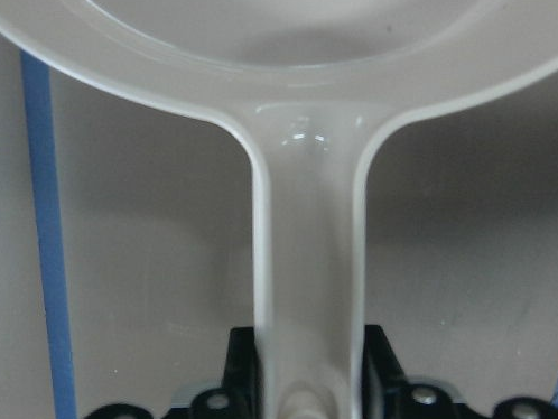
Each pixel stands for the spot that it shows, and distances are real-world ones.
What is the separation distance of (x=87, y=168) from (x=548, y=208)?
7.53 inches

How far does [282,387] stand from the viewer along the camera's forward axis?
0.501ft

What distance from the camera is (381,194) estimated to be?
217mm

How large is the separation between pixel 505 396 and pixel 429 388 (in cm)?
16.8

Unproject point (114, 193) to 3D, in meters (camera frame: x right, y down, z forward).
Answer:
(-0.066, -0.007, 0.211)

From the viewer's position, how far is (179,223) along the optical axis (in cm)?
21.6

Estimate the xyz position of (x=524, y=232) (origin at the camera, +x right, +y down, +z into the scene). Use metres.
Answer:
(0.105, 0.010, 0.226)

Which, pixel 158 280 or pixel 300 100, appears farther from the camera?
pixel 158 280

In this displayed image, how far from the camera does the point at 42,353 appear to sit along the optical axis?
231 millimetres

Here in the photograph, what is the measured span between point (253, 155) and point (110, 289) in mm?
106

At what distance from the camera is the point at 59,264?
21.9cm

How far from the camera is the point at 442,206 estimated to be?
22.0cm

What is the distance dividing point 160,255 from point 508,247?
0.149 metres

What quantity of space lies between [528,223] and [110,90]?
0.579ft

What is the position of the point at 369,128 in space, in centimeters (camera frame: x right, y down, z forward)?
(2.7, -2.4, 15.7)

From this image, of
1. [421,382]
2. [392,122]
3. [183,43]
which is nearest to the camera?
[421,382]

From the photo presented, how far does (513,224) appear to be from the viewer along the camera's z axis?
0.737ft

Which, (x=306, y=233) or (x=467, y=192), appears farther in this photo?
(x=467, y=192)

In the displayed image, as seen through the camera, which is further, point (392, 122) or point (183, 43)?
point (183, 43)

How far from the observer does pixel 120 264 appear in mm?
220

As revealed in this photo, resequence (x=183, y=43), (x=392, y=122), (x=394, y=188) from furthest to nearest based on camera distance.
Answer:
(x=394, y=188)
(x=183, y=43)
(x=392, y=122)

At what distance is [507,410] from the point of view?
0.105 m

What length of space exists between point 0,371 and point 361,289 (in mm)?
177
